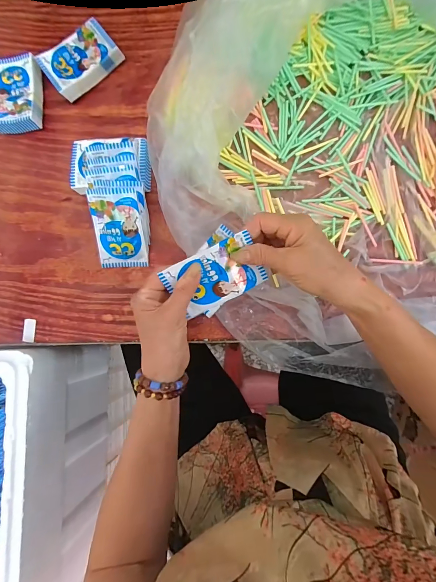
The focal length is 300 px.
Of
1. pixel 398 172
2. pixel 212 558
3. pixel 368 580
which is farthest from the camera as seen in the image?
pixel 398 172

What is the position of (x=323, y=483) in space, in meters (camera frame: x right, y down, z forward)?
(0.122, 0.223, 0.349)

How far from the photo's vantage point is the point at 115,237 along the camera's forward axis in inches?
15.73

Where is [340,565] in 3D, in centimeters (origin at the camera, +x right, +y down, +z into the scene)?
(8.6, 19.3, 21.2)

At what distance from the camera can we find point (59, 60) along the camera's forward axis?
1.439 feet

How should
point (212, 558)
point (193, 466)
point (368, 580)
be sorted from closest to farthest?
point (368, 580), point (212, 558), point (193, 466)

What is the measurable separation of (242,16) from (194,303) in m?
0.317

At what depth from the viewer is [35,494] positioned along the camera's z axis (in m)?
0.402

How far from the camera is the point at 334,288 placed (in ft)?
0.885

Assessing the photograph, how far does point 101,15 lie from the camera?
472 millimetres

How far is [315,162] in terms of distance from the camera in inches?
15.82

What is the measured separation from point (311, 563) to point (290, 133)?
45.5 cm

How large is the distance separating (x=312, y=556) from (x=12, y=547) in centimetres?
37.8

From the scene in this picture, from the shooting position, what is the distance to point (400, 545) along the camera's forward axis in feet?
0.728

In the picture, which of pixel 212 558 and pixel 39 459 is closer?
pixel 212 558

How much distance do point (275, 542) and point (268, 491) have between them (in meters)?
0.114

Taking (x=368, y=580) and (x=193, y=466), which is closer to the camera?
(x=368, y=580)

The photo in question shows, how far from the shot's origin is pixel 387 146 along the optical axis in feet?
1.287

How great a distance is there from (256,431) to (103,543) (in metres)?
0.221

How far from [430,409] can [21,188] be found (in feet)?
1.930

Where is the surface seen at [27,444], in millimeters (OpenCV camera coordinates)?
(-248, 199, 390)

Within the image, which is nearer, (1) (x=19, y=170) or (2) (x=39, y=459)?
(2) (x=39, y=459)

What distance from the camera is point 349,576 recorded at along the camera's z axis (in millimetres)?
203
